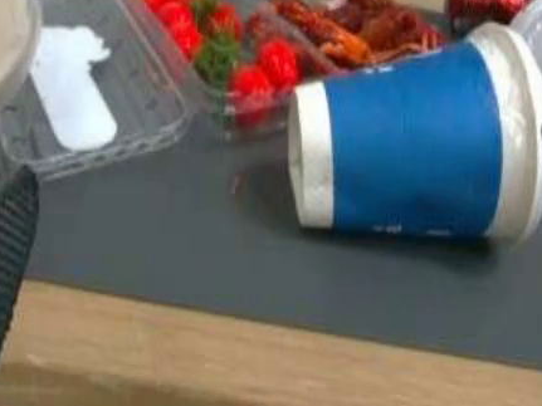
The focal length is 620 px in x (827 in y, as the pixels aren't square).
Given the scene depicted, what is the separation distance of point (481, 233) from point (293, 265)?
0.314 feet

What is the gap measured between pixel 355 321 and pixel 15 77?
160 millimetres

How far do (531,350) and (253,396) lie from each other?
13.1 cm

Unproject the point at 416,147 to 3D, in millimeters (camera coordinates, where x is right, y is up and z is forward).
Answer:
(67, 20, 286)

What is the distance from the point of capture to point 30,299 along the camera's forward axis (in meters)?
0.243

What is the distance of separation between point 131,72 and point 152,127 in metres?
0.053

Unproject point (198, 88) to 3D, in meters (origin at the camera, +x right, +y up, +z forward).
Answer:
(-0.040, 0.047, 0.331)

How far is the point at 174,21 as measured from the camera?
409 millimetres

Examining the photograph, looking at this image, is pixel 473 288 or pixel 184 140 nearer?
pixel 473 288

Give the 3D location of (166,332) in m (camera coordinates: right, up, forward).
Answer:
(-0.041, -0.038, 0.246)

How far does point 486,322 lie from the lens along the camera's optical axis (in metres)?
0.288

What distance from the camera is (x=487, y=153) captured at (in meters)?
0.285

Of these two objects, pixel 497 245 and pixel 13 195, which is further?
pixel 497 245

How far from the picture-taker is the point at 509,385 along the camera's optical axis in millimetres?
264

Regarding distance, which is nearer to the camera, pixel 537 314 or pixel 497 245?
pixel 537 314

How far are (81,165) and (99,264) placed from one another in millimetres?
57

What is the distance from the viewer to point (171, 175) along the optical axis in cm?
32.1

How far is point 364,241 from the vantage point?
12.29 inches

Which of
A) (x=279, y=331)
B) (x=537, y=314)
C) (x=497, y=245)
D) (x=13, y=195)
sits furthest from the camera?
(x=497, y=245)

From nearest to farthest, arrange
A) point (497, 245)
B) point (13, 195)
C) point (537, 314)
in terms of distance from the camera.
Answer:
point (13, 195) < point (537, 314) < point (497, 245)

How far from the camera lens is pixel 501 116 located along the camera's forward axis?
0.932ft

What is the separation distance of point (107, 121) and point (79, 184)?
0.045 m

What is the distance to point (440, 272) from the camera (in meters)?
0.308
